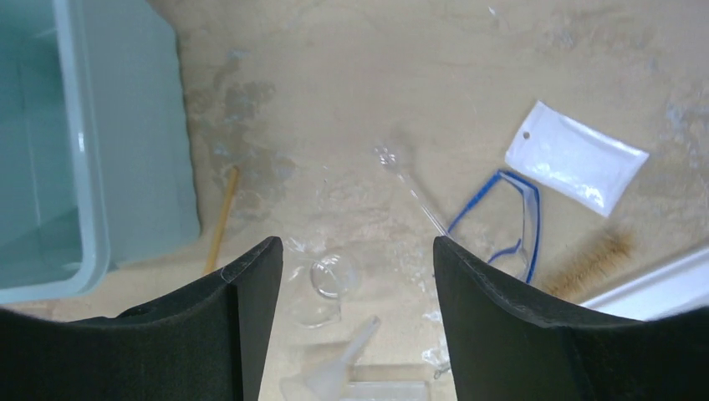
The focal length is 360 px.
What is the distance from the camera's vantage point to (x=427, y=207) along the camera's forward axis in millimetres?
335

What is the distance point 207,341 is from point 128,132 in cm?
29.0

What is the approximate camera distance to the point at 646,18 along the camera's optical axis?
293mm

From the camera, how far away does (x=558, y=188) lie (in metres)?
0.31

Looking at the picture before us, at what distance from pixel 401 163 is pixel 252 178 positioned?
0.513 ft

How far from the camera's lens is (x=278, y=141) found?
0.37 m

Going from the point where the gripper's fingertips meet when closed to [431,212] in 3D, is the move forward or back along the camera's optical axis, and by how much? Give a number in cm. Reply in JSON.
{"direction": "forward", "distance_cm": 18.5}

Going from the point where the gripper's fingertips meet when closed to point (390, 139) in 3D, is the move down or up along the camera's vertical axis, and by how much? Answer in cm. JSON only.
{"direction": "up", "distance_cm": 7.9}

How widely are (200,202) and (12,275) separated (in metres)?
0.18

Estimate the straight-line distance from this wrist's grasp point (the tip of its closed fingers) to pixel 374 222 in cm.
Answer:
19.8

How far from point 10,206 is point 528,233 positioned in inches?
20.18

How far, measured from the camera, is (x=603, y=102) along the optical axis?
0.30 metres

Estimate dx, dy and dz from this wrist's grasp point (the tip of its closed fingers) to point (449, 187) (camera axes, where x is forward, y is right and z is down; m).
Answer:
(0.181, 0.082, -0.032)

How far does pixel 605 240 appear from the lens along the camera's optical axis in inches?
11.80

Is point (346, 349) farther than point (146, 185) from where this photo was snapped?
Yes

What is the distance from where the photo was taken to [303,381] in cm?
36.6

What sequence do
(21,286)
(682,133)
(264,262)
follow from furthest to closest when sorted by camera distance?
(682,133) → (21,286) → (264,262)

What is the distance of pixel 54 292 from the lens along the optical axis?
25.5 cm

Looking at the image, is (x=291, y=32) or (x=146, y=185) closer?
(x=146, y=185)

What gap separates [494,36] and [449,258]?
0.28 m

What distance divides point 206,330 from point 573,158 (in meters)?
0.32

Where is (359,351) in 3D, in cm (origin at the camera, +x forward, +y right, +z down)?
(35.2, -0.1, 14.1)

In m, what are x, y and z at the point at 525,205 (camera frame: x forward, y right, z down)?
(0.315, 0.143, -0.001)

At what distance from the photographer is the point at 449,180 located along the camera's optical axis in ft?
1.08

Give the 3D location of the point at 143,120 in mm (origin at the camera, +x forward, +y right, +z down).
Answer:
(324, -196, -77)

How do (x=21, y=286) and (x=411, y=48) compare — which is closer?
(x=21, y=286)

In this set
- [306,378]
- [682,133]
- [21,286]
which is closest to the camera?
[21,286]
